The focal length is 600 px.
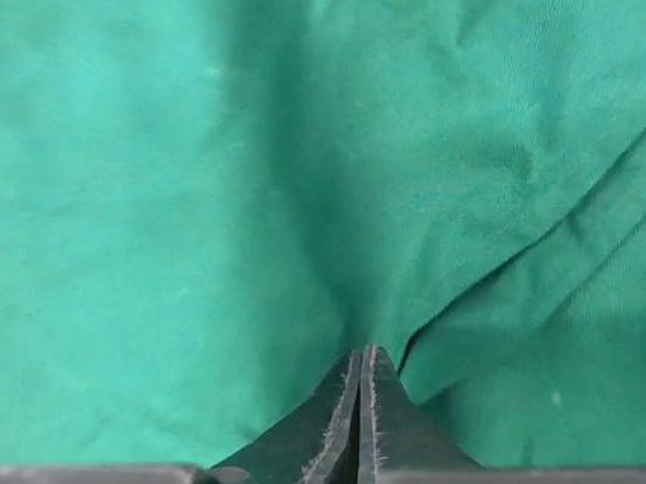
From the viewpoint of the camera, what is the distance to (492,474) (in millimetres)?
32

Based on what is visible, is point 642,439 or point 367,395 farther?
point 642,439

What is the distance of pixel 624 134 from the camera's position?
14.5 cm

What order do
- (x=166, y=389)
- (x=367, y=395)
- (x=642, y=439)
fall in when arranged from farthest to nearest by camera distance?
(x=166, y=389)
(x=642, y=439)
(x=367, y=395)

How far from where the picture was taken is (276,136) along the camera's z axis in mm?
165

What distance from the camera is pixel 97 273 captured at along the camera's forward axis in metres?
0.181

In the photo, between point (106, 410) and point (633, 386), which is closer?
point (633, 386)

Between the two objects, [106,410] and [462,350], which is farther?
[106,410]

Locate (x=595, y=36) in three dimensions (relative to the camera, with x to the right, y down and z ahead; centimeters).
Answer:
(6.8, -5.1, 14.6)

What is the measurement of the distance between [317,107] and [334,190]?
2.3cm

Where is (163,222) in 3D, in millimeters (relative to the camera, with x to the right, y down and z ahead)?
(-44, -5, 173)

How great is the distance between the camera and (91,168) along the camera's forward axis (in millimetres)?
178

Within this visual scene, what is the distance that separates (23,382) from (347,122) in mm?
136

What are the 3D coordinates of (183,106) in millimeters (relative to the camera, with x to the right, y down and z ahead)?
(-37, -36, 166)

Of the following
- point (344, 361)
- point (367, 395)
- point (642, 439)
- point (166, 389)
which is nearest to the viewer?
point (367, 395)

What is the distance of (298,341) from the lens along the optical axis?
0.555 feet

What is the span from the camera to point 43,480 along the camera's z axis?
1.37 inches

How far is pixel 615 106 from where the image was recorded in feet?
0.477

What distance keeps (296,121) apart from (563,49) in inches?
2.82

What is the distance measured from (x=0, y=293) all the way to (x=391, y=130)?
0.435ft

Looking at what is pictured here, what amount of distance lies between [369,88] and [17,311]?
0.424 ft

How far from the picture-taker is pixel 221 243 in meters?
0.168

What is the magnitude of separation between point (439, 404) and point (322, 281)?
5.1 cm
